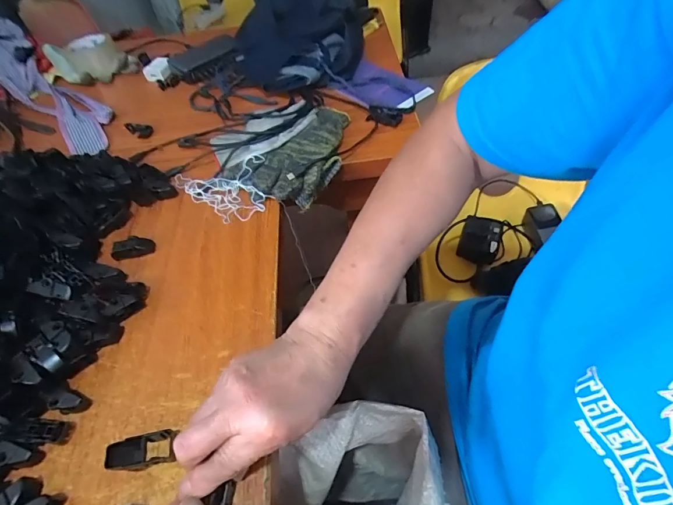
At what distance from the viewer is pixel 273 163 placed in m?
0.492

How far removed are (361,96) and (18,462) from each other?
58.8cm

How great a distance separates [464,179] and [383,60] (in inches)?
22.96

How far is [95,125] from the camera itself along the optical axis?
60.2cm

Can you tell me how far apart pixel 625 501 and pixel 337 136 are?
18.30 inches

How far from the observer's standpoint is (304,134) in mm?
518

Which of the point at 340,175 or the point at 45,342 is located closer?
the point at 45,342

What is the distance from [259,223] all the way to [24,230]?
246 millimetres

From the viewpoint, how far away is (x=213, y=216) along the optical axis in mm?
467

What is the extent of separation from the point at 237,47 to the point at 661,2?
634mm

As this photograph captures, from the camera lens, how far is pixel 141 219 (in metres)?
0.476

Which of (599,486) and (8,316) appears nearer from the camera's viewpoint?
(599,486)

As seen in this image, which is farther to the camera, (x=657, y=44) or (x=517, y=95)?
(x=517, y=95)

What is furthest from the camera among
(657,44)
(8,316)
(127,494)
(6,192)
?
(6,192)

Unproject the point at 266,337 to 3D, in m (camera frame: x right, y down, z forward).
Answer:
(-0.068, 0.082, 0.368)

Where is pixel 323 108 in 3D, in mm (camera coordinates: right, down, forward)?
(-19, -214, 567)

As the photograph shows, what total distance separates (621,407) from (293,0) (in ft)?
2.691

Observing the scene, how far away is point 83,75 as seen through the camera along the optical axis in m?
0.693

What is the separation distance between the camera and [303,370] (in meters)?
0.275

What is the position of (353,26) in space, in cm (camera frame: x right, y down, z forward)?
(3.1, -41.6, 70.2)

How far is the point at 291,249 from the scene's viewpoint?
3.232 feet

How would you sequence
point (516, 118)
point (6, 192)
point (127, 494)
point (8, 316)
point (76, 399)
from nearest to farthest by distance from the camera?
point (516, 118) < point (127, 494) < point (76, 399) < point (8, 316) < point (6, 192)

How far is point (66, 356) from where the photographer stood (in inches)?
13.49
